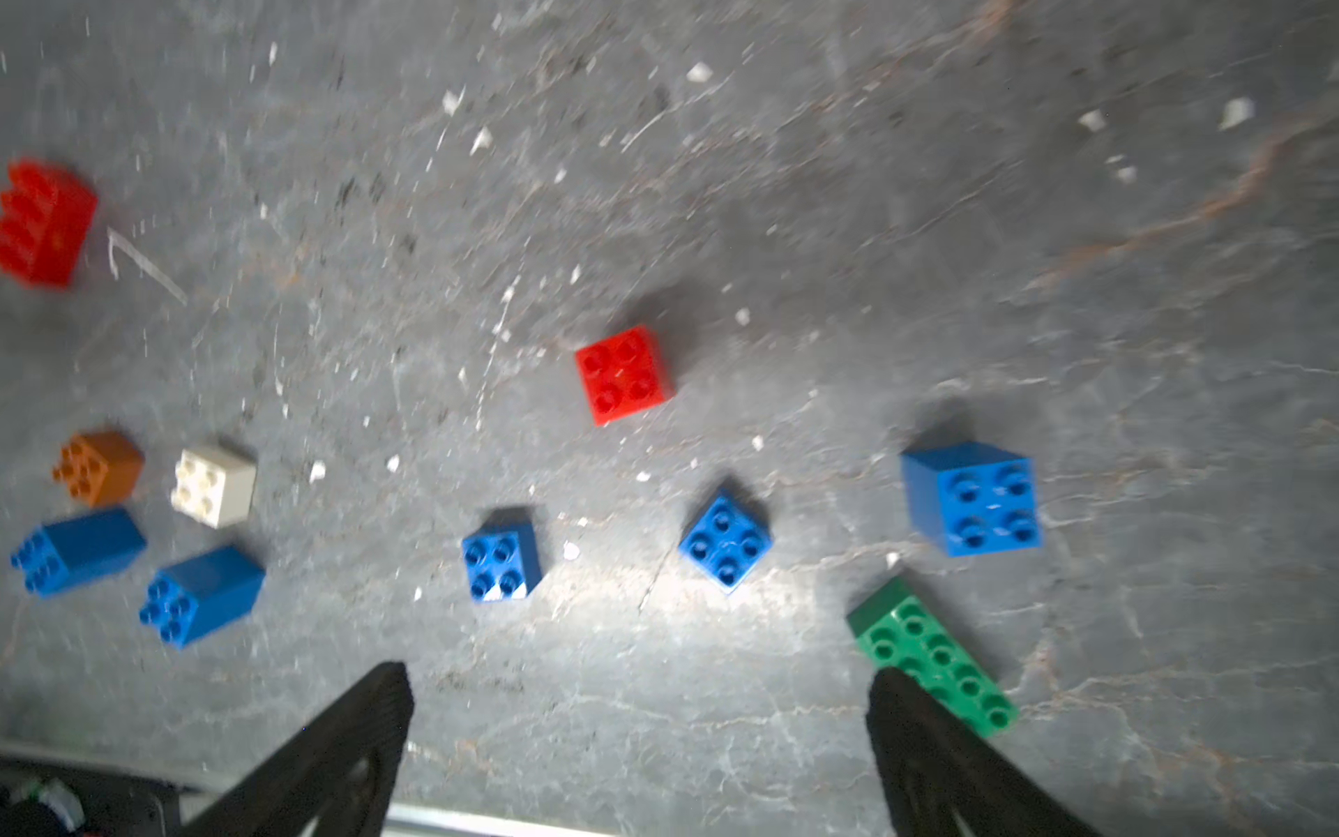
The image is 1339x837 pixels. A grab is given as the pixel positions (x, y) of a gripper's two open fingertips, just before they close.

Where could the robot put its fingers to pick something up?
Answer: [[175, 453], [275, 499]]

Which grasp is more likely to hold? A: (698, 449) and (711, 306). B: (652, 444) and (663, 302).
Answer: B

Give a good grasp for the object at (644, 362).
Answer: [[582, 394], [688, 354]]

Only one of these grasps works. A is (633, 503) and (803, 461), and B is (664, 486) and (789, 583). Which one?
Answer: B

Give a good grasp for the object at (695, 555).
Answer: [[683, 495], [767, 572]]

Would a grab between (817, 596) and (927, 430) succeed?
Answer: No

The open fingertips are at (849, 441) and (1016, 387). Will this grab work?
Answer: No

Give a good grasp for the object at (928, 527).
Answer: [[875, 498], [1039, 476]]

